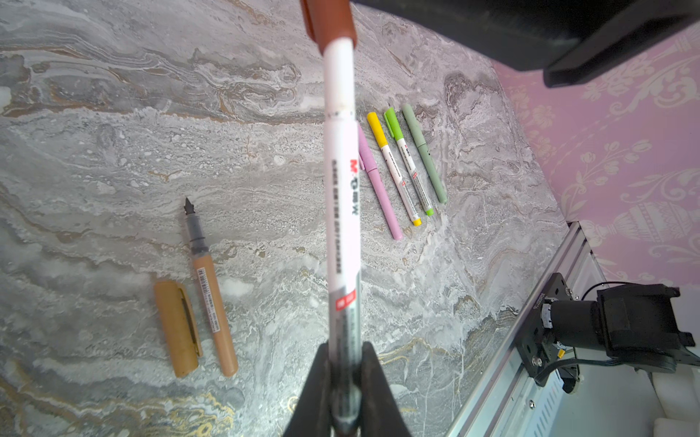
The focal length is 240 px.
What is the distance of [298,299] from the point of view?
8.40 inches

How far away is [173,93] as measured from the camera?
0.20 meters

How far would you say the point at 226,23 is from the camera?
0.24m

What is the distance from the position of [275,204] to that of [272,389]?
0.14 m

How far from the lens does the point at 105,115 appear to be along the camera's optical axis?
177 millimetres

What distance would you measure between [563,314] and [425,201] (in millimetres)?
273

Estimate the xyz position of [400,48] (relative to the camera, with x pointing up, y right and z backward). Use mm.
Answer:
(243, 83, -387)

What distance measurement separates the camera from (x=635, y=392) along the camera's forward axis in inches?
19.97

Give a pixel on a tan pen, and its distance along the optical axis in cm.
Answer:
(210, 295), 17.3 cm

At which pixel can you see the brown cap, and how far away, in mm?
[329, 22], 64 mm

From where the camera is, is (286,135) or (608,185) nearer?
(286,135)

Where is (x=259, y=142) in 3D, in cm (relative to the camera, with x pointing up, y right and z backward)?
(6.3, -8.3, -23.0)

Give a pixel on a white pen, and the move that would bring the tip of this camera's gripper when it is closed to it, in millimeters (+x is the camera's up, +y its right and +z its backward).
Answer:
(341, 190), offset (57, -1, 24)

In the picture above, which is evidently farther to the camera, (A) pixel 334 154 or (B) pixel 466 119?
(B) pixel 466 119

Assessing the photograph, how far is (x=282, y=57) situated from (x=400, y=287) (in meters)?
0.27

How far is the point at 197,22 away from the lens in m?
0.23

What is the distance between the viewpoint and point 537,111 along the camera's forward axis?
0.57 m

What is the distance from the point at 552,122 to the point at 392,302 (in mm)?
587

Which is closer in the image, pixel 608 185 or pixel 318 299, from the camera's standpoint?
pixel 318 299

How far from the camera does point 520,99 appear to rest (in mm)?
589
